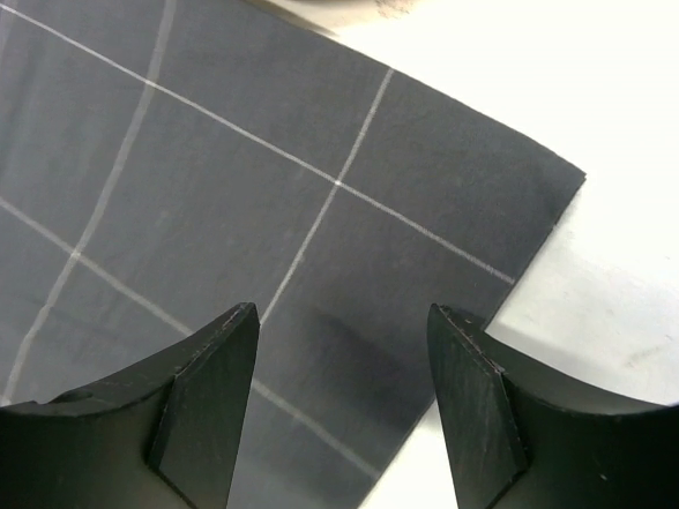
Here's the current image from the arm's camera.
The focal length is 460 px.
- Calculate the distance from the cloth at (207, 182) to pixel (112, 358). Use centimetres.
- 9.4 centimetres.
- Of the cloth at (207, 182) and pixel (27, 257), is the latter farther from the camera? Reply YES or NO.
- YES.
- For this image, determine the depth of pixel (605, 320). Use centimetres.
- 15.1 centimetres.
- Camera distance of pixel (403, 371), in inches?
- 6.7 inches.
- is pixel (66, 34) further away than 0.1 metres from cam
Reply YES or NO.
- YES.
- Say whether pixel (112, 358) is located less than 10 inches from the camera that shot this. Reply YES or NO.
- YES.
